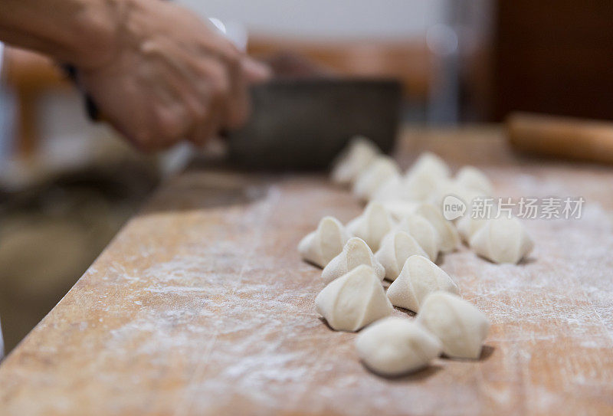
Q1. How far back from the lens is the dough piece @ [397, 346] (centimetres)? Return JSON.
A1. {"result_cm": 37.8}

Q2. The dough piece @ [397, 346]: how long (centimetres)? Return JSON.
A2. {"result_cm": 3.3}

